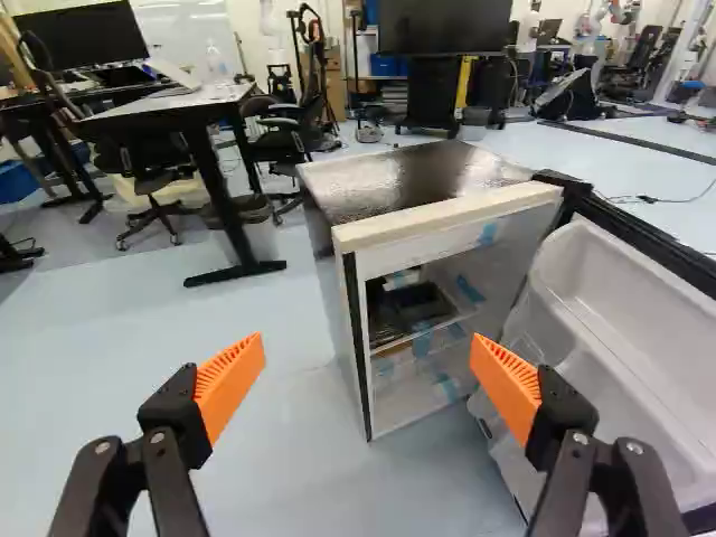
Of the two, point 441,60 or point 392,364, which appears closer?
point 392,364

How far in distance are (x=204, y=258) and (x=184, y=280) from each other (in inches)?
9.28

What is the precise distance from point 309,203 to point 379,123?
463.8 cm

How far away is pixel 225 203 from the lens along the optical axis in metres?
1.210

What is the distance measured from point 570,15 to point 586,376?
22.939ft

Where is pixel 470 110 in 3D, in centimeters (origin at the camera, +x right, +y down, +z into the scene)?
(146.4, -245.6, 382.3)

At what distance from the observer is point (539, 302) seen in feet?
1.769

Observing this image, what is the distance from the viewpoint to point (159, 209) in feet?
6.290

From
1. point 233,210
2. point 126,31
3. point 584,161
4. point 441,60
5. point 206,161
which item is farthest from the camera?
point 441,60

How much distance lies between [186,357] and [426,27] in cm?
433.4

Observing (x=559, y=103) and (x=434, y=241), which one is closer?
(x=434, y=241)

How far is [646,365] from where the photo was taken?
0.397 m

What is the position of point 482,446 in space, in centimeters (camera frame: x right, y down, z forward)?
(36.7, 53.8, 85.5)

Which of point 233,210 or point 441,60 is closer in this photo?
point 233,210

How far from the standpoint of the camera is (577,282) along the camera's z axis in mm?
508

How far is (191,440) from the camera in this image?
110 millimetres

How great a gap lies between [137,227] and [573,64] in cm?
621.6

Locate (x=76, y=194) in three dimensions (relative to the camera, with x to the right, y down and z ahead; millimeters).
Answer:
(-3032, -894, 2672)

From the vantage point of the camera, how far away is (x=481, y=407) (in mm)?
835

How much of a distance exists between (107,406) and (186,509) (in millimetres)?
1393

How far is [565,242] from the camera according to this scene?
0.482m

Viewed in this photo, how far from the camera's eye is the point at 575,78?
3954 mm

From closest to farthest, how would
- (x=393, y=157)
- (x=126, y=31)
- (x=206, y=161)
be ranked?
1. (x=393, y=157)
2. (x=206, y=161)
3. (x=126, y=31)
